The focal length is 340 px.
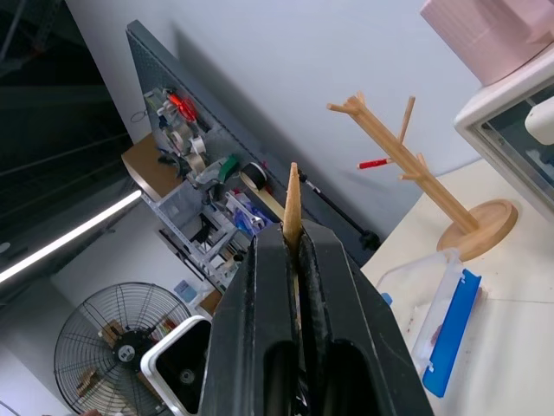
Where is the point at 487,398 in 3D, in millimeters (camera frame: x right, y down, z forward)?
(195, 172, 304)

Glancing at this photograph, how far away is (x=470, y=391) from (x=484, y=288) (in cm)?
14.8

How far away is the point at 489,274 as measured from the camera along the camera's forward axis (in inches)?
17.14

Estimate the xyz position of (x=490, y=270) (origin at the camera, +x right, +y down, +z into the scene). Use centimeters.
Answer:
(28.6, 8.2, 44.2)

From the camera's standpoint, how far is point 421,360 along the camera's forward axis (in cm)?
31.2

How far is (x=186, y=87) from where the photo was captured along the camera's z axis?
117.2 centimetres

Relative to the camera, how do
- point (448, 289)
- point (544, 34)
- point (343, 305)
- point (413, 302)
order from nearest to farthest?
point (343, 305) < point (544, 34) < point (448, 289) < point (413, 302)

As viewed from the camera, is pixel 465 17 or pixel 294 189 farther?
pixel 465 17

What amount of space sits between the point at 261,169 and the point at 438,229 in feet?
2.008

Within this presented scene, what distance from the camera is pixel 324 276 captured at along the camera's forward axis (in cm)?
6.9

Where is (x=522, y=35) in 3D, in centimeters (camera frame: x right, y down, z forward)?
(22.0, -15.0, 29.5)

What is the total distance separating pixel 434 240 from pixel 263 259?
2.076 ft

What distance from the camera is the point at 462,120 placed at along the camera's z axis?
0.338 m

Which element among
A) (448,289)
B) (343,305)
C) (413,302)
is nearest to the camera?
(343,305)

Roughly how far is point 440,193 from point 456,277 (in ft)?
0.623

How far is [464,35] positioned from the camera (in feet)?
1.086

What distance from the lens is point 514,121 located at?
0.310 metres

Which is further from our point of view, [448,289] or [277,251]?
[448,289]

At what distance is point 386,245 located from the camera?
0.768m

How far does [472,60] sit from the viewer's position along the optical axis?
13.53 inches

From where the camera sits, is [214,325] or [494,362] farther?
[494,362]

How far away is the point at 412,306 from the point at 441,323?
6.35 inches

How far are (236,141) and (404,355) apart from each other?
1.136 meters
